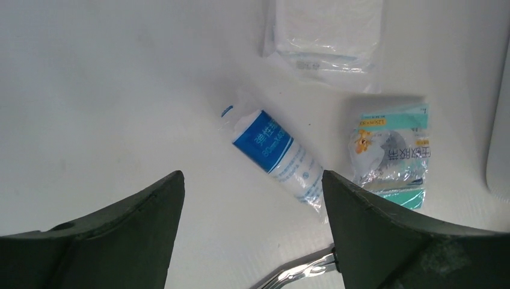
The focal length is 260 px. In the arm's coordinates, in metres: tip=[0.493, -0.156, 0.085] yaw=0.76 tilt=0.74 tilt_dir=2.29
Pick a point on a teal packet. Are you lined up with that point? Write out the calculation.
Teal packet: pixel (388, 144)
Spot straight below the gripper: (252, 161)
Offset right in the image ≈ 0.108 m
Offset up in the image ≈ 0.011 m
Image right, in the arm's axes = (cos(yaw), sin(yaw)) = (cos(0.76), sin(0.76)) = (0.725, 0.689)
Image up, in the arm's axes = (-sin(yaw), cos(yaw)) = (-0.689, 0.725)
Move = offset right × image right + offset up × image up = 0.108 × (0.725, 0.689) + 0.011 × (-0.689, 0.725) = (0.071, 0.082) m
New position = tip + move = (0.493, -0.156) + (0.071, 0.082) = (0.564, -0.074) m
Distance to move = √(0.071² + 0.082²) = 0.108 m
Lined up (within 0.02 m)? 0.108 ≥ 0.02, so no
